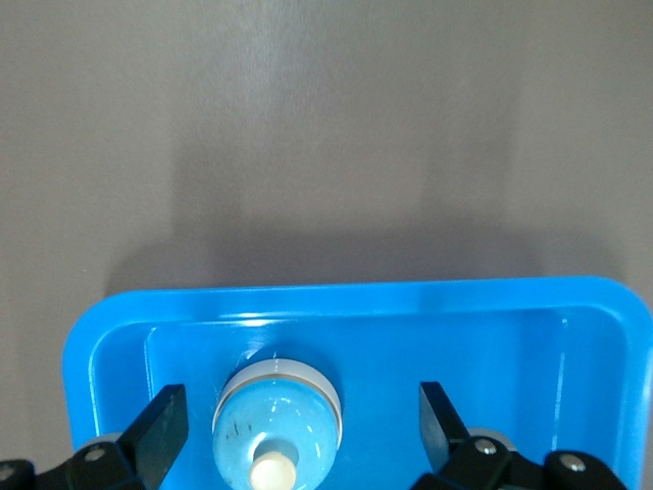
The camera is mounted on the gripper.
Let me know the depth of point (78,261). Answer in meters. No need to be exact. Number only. 0.19
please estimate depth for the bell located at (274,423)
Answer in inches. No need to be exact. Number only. 7
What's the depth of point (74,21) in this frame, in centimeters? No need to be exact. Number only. 17
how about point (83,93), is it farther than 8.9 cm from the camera yes
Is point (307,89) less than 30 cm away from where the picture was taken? yes
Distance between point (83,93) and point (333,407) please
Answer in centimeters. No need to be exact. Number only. 19
